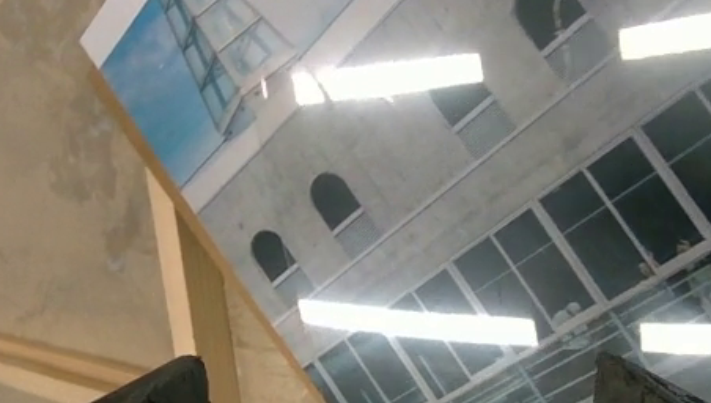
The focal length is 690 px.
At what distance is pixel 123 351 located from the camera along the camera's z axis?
36.4 cm

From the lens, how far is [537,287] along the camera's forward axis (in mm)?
211

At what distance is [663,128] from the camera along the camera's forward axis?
0.183 meters

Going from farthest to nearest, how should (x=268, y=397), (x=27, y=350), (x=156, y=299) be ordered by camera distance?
(x=27, y=350) > (x=156, y=299) > (x=268, y=397)

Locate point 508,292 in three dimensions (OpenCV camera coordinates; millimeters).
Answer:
(50, 29, 217)

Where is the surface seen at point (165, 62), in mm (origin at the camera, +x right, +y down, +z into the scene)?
(-71, -52, 268)

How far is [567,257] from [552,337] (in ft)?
0.088

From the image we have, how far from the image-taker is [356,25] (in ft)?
0.746

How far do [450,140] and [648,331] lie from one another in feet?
0.275

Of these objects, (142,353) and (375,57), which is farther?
(142,353)

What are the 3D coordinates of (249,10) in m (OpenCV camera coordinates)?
(-0.036, -0.066, 0.245)

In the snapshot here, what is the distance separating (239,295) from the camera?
276mm

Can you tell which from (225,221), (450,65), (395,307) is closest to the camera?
(450,65)

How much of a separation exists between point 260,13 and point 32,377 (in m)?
0.263

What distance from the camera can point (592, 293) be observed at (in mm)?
202

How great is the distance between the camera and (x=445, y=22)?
0.213m

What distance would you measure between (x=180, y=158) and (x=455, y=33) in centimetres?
12.1

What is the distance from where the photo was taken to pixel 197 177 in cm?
27.1

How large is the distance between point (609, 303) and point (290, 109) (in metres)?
0.125

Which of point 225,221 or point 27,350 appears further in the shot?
point 27,350

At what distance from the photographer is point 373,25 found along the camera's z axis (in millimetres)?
224

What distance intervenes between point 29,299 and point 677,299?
0.361 metres

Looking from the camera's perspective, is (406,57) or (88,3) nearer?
(406,57)
